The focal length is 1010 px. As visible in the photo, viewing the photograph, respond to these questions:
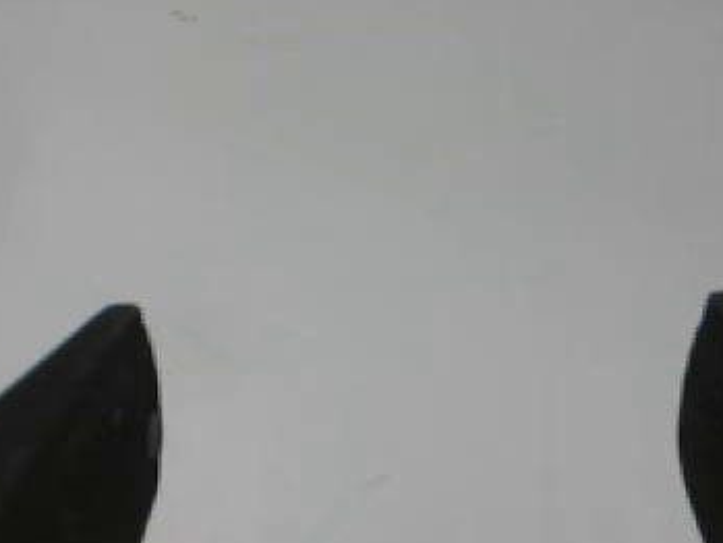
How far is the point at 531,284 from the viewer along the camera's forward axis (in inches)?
14.51

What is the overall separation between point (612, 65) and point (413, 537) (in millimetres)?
219

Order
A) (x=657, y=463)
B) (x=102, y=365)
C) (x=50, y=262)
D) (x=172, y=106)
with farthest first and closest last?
1. (x=172, y=106)
2. (x=50, y=262)
3. (x=657, y=463)
4. (x=102, y=365)

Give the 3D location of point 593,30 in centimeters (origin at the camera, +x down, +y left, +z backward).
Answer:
(-10.7, -10.3, -43.7)

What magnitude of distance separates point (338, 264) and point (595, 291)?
0.094 m

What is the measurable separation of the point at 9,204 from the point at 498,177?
18.5cm

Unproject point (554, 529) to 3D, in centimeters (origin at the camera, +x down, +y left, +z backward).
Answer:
(8.0, -6.0, -32.3)

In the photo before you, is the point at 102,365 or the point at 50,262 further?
the point at 50,262

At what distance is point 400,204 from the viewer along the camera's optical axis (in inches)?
15.32

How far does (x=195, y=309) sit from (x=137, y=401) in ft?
0.836

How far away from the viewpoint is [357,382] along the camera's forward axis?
0.350 metres

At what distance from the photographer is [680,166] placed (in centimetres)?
39.6

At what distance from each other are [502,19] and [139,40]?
0.158 m

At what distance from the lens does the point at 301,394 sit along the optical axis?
0.348m

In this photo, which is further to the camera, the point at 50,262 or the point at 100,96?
the point at 100,96

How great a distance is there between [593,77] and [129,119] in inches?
7.60

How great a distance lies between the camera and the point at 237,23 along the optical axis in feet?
1.449

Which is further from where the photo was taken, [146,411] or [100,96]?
[100,96]

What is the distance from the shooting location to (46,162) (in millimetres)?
402

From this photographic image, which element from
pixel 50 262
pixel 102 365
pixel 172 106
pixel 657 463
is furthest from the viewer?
pixel 172 106

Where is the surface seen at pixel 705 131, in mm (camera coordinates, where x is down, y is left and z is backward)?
(-57, -141, -406)

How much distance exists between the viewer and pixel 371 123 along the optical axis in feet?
1.347

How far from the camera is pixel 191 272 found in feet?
1.229
